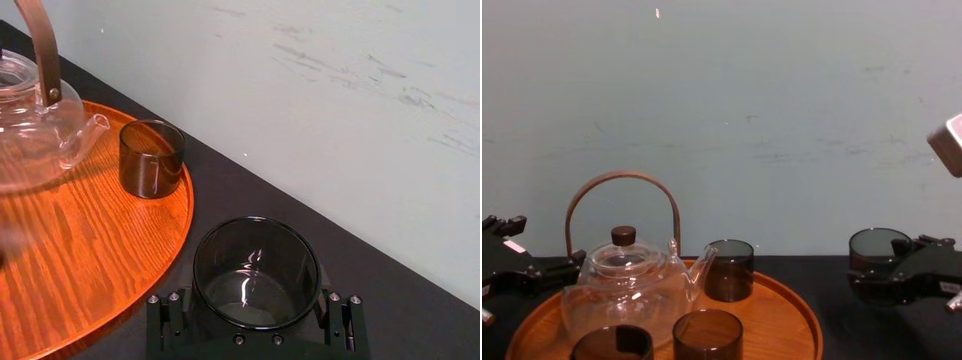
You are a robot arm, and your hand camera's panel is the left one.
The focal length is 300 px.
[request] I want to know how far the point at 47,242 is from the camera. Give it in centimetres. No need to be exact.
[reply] ~25 cm
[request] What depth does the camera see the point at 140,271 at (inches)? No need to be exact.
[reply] ~10 in
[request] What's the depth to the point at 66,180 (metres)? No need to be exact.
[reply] ~0.31 m
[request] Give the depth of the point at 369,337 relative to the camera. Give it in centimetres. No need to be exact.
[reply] ~27 cm
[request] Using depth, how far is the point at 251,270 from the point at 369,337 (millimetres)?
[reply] ~156 mm
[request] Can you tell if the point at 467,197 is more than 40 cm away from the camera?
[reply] Nope
